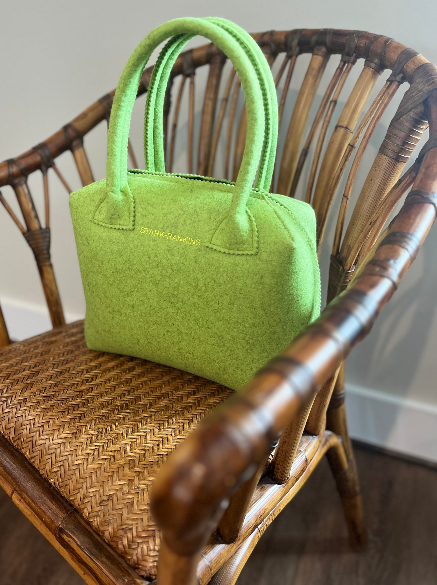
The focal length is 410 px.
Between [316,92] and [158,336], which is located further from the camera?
[316,92]

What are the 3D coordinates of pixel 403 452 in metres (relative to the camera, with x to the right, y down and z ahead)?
(0.44, 0.38, 0.96)

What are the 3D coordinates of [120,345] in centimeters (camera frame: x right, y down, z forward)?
(-14, 8, 60)

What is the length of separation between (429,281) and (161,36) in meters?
0.65

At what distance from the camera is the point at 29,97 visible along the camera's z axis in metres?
1.00

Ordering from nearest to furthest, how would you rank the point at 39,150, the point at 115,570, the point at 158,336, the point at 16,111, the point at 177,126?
the point at 115,570
the point at 158,336
the point at 39,150
the point at 177,126
the point at 16,111

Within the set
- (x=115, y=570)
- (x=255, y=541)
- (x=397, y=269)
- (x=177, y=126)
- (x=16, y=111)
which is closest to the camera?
(x=397, y=269)

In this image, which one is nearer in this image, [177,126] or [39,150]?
[39,150]

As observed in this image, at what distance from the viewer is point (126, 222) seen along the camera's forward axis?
1.72ft

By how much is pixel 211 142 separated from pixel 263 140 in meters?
0.26

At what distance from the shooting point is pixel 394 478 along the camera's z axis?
0.93m

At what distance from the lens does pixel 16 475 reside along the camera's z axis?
480 millimetres

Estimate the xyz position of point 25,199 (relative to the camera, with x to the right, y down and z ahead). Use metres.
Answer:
(-0.33, -0.16, 0.70)

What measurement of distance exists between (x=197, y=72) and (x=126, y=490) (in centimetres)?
77

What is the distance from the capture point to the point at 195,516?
8.3 inches

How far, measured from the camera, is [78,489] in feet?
1.40

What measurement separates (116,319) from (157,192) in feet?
0.61

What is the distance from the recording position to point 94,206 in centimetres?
54

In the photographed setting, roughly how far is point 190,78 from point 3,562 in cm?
95

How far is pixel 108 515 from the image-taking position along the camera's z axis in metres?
0.40

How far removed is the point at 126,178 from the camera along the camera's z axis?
1.73 ft

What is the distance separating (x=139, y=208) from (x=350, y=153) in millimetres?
307
